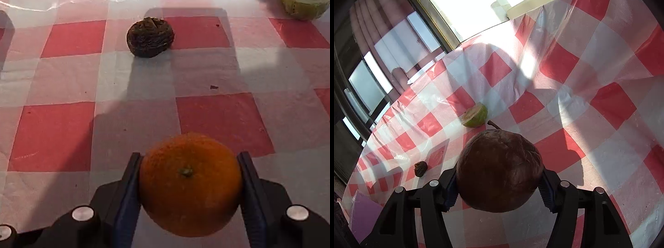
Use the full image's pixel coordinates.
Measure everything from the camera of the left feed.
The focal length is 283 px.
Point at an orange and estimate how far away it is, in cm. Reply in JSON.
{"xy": [191, 185], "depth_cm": 9.0}
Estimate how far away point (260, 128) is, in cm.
18.7
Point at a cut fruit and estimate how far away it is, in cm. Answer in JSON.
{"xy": [306, 1], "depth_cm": 27.4}
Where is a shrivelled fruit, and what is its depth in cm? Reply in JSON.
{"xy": [150, 37], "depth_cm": 22.3}
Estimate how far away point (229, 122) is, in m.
0.19
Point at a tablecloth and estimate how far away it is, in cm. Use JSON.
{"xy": [56, 120], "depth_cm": 17.7}
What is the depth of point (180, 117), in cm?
18.9
